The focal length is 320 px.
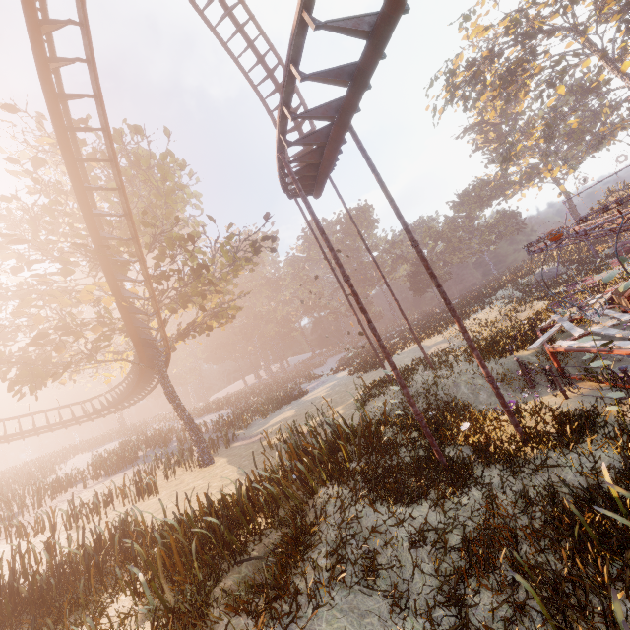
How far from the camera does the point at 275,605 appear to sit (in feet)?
15.9

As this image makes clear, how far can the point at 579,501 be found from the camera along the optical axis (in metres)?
5.23

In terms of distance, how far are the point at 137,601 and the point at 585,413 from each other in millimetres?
11314

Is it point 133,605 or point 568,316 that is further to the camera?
point 568,316

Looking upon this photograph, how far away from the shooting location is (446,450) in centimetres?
923

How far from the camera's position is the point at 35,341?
12164 millimetres

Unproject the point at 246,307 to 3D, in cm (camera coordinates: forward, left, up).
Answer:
(5769, 1253, 135)

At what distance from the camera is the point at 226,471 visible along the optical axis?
15.1 meters

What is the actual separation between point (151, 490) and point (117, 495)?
1.65 meters

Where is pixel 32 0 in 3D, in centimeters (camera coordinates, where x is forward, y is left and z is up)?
(898, 804, 896)

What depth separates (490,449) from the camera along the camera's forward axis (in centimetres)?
812

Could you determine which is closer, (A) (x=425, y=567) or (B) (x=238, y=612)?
(B) (x=238, y=612)

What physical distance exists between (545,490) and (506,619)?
2.66 m

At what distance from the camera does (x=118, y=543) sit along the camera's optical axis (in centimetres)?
1013

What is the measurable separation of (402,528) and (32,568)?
11675mm

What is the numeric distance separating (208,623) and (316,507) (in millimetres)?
2749

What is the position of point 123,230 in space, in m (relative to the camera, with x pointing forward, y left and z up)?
(16.25, 9.88, 4.34)

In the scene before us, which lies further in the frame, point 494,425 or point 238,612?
point 494,425

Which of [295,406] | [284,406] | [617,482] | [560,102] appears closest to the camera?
[617,482]

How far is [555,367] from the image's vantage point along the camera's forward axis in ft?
36.0

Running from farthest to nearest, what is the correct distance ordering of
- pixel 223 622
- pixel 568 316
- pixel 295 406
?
pixel 295 406 → pixel 568 316 → pixel 223 622

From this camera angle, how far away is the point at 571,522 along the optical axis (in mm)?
5055

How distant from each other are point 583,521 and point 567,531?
0.56m
